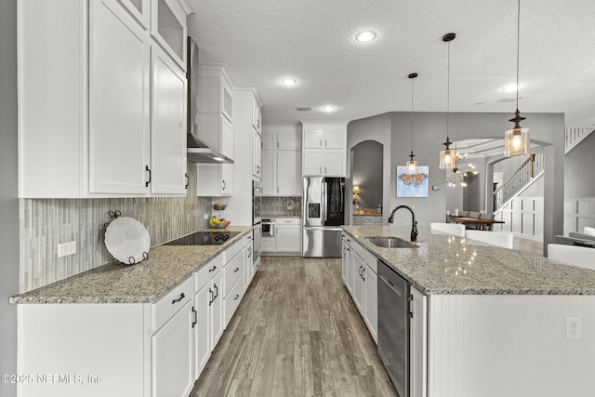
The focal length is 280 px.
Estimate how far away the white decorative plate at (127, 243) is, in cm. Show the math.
Edge pixels: (127, 216), (127, 264)
Real size ≈ 30.7 cm
Size in the image = 264 - 216 = 48 px
Distance from the camera = focal length · real size / size in the image = 280 · 30.7 / 48 = 179.1 cm
